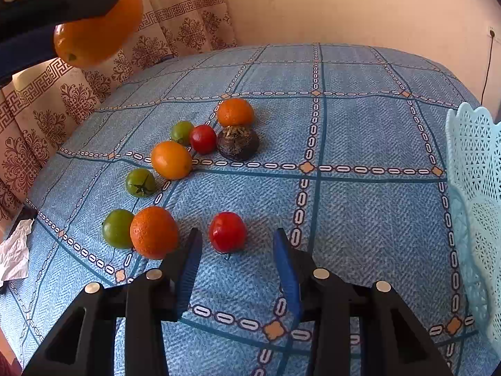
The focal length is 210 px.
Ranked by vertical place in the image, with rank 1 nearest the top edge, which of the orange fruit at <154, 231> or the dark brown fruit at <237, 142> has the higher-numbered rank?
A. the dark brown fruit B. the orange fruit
B
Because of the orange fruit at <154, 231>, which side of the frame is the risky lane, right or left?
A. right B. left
B
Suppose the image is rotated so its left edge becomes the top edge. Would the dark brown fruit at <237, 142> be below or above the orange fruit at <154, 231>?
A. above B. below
B
